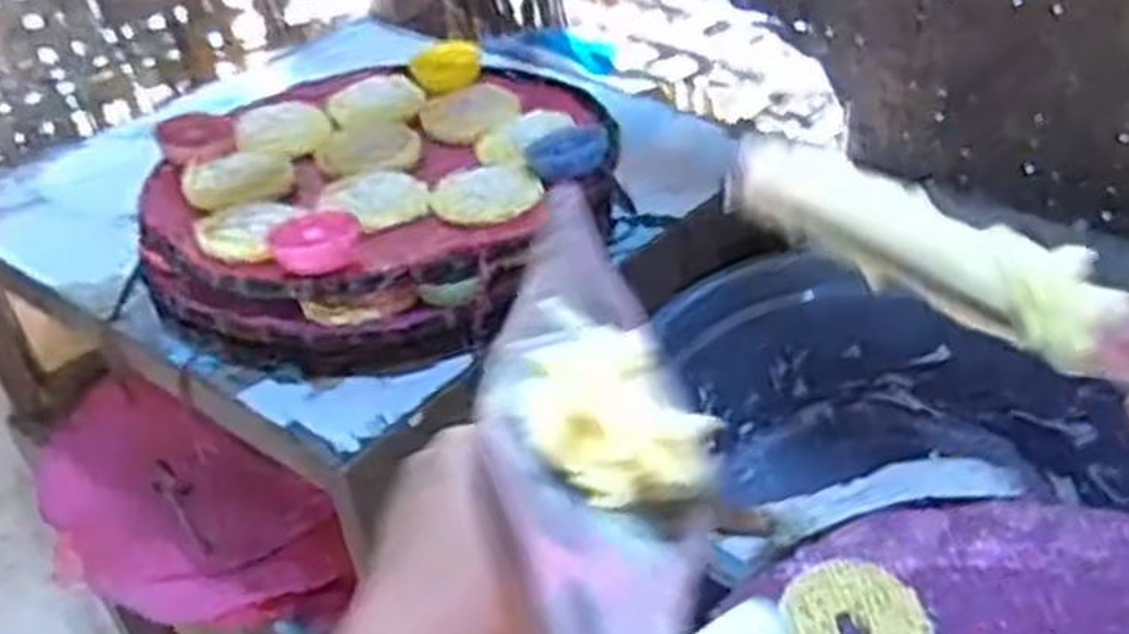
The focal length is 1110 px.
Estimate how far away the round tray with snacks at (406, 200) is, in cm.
86.7
